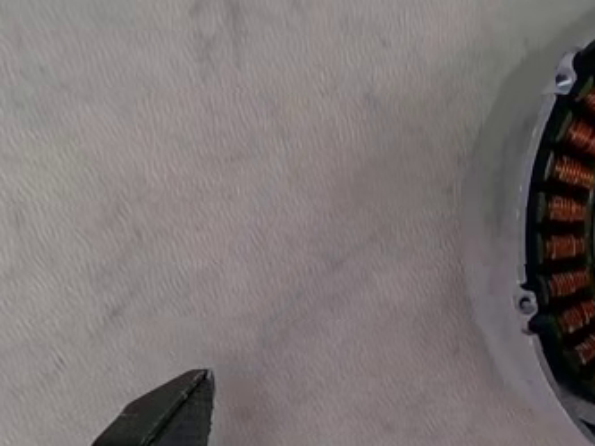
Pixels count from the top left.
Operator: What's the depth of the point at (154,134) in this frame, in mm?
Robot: 115 millimetres
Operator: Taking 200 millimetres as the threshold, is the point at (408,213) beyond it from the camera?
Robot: no
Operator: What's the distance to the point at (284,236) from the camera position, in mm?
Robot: 119 millimetres
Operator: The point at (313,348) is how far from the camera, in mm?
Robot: 120 millimetres
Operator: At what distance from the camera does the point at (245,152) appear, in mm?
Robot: 117 millimetres
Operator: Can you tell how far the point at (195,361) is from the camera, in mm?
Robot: 116 millimetres
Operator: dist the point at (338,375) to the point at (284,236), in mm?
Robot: 26 millimetres
